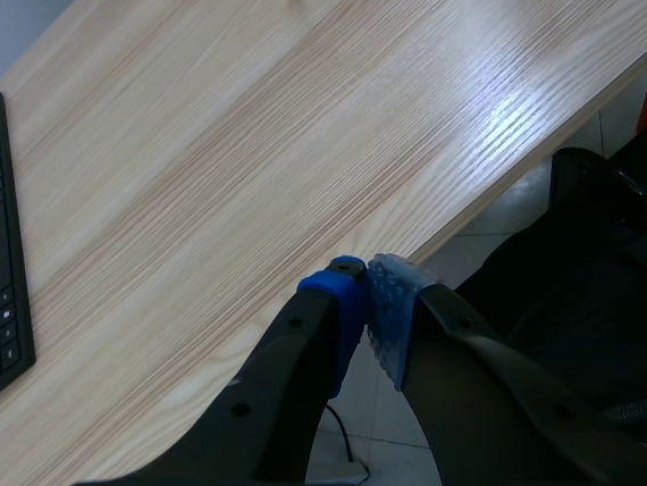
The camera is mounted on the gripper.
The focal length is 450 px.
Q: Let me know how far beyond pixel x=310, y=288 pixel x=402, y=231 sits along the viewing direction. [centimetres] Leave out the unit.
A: 14.3
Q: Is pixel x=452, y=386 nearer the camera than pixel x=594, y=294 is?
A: Yep
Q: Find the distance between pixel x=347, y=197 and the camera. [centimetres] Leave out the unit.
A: 27.3
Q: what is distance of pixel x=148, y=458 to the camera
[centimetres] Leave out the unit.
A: 26.8
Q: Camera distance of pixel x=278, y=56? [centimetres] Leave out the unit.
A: 35.6
